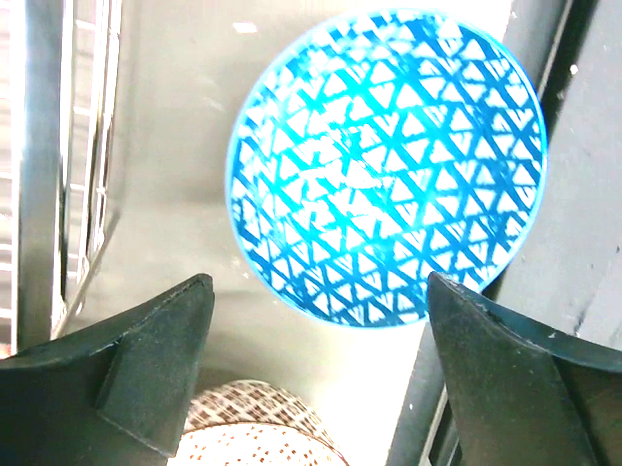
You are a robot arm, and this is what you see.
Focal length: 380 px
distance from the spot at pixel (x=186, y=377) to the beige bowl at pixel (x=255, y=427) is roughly 0.060 meters
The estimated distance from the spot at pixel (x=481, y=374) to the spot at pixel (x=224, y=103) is 0.148 meters.
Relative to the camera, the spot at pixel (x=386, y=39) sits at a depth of 0.133 meters.
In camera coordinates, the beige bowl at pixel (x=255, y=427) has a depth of 0.163 meters.
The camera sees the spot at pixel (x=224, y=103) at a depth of 0.172 meters.
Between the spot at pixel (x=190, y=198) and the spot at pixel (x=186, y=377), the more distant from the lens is the spot at pixel (x=190, y=198).
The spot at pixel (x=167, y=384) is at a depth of 0.105 meters.
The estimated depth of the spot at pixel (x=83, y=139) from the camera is 0.169 meters.
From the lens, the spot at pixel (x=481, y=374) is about 0.097 meters away.
